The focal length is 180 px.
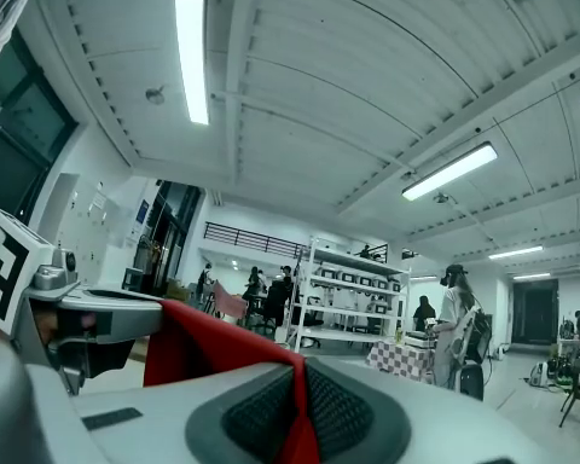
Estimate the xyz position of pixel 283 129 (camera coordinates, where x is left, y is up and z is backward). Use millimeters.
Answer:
(90, 1225, -2088)

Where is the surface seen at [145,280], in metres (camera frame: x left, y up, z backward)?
(3.945, -1.184, -4.141)

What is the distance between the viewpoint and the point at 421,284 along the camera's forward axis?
4.81 metres

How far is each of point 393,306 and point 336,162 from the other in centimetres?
267.5

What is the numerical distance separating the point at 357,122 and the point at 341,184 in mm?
1107

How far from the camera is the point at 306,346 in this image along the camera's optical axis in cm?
287.2

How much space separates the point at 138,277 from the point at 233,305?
2.16 metres

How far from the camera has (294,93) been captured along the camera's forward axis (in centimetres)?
163.9

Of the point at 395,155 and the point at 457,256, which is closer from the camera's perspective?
the point at 395,155

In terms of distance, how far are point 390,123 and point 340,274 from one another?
6.996 ft

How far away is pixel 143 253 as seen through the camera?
3.40 meters

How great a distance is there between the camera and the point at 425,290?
457.6cm

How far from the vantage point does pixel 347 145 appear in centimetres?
208.4

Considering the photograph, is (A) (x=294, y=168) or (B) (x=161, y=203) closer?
(A) (x=294, y=168)

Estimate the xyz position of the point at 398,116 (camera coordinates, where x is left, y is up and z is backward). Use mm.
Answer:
(-1052, 1206, -1543)

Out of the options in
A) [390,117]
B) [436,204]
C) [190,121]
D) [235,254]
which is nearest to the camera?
[390,117]

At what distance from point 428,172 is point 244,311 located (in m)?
3.83

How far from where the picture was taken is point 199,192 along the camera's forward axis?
6173mm

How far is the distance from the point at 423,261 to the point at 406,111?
495.8 cm

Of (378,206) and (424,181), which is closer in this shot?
(424,181)

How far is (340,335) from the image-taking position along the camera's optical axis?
233.7 centimetres

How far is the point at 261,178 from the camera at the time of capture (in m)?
3.10

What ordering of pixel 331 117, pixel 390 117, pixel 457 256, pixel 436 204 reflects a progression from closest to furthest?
pixel 390 117 → pixel 331 117 → pixel 436 204 → pixel 457 256
